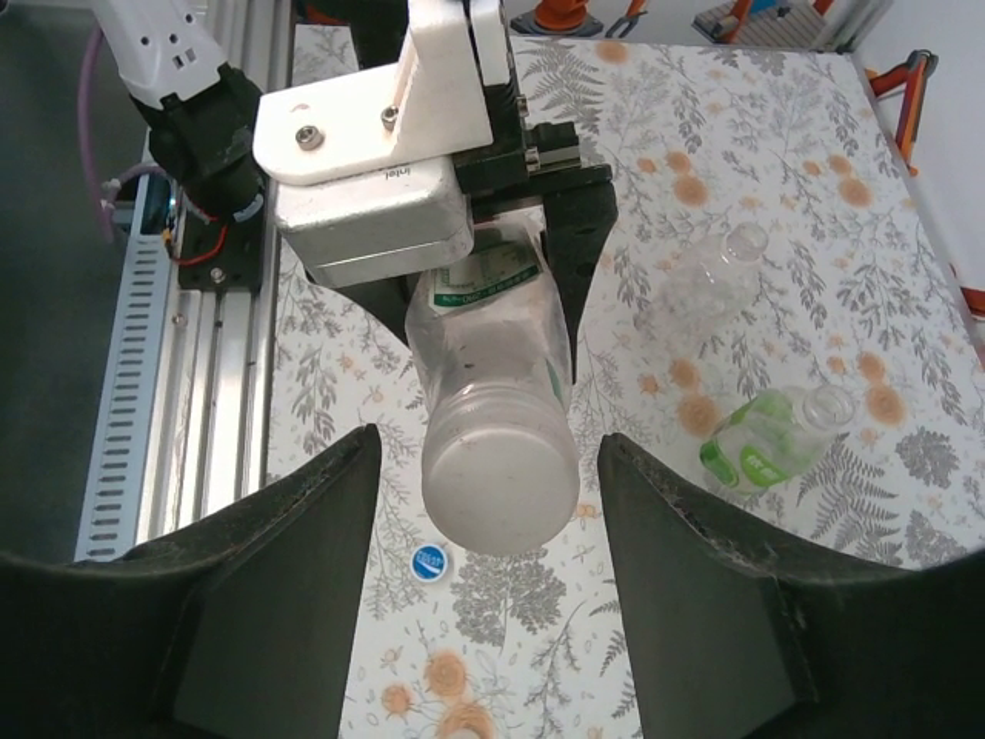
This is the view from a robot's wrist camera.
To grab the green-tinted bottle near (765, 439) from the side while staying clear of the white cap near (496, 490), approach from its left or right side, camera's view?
right

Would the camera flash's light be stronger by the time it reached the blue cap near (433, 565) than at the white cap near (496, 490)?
no

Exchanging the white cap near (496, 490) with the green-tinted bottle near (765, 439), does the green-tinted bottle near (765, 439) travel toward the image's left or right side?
left

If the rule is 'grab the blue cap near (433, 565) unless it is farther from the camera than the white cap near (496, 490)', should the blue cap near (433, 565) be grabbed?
no

